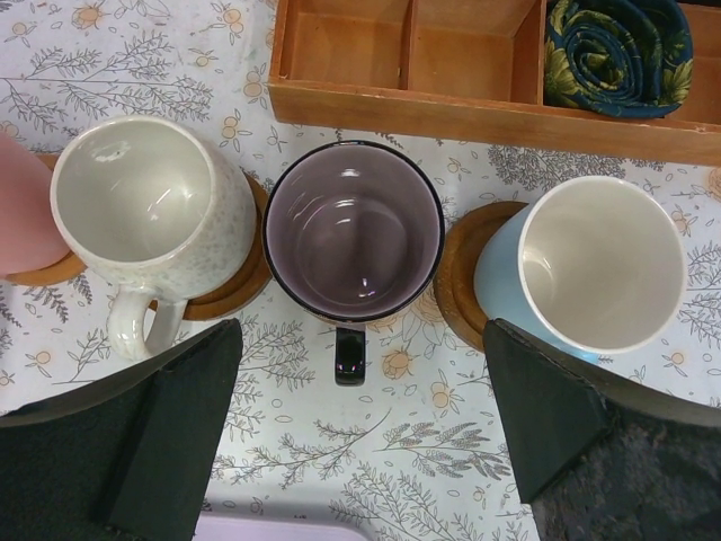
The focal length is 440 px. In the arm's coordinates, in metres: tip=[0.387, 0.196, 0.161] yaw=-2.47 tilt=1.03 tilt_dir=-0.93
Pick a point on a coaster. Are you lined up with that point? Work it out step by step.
Coaster: pixel (231, 292)
Spot straight below the gripper: (357, 335)
Gap right in the image ~ -0.080 m
Gap up in the image ~ 0.029 m
Image right, in the arm's axes = (cos(yaw), sin(yaw)) = (cos(-2.47), sin(-2.47)) = (-0.783, -0.622)
Image up, in the arm's axes = (-sin(yaw), cos(yaw)) = (0.622, -0.783)
Move = gap right * image right + gap up * image up = -0.080 * (-0.783, -0.622) + 0.029 * (0.622, -0.783) = (0.081, 0.027) m
Target = tip + move = (0.387, 0.196) + (0.081, 0.027) = (0.468, 0.223) m
Distance to move = sqrt(0.081**2 + 0.027**2) = 0.085 m
Lined up (within 0.02 m)? 0.085 >= 0.02, so no
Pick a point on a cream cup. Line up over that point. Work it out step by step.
Cream cup: pixel (147, 203)
Spot straight below the gripper: (357, 335)
Gap right in the image ~ -0.130 m
Gap up in the image ~ 0.083 m
Image right, in the arm's axes = (cos(yaw), sin(yaw)) = (cos(-2.47), sin(-2.47)) = (-0.783, -0.622)
Image up, in the arm's axes = (-sin(yaw), cos(yaw)) = (0.622, -0.783)
Move = gap right * image right + gap up * image up = -0.130 * (-0.783, -0.622) + 0.083 * (0.622, -0.783) = (0.153, 0.016) m
Target = tip + move = (0.387, 0.196) + (0.153, 0.016) = (0.540, 0.212) m
Distance to move = sqrt(0.153**2 + 0.016**2) = 0.154 m
Lined up already (within 0.02 m)? 0.154 >= 0.02, so no
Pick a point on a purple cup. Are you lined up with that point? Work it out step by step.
Purple cup: pixel (353, 231)
Spot straight below the gripper: (357, 335)
Gap right in the image ~ -0.002 m
Gap up in the image ~ 0.070 m
Image right, in the arm's axes = (cos(yaw), sin(yaw)) = (cos(-2.47), sin(-2.47)) = (-0.783, -0.622)
Image up, in the arm's axes = (-sin(yaw), cos(yaw)) = (0.622, -0.783)
Move = gap right * image right + gap up * image up = -0.002 * (-0.783, -0.622) + 0.070 * (0.622, -0.783) = (0.045, -0.054) m
Target = tip + move = (0.387, 0.196) + (0.045, -0.054) = (0.432, 0.142) m
Distance to move = sqrt(0.045**2 + (-0.054)**2) = 0.070 m
Lined up (within 0.02 m)? 0.070 >= 0.02, so no
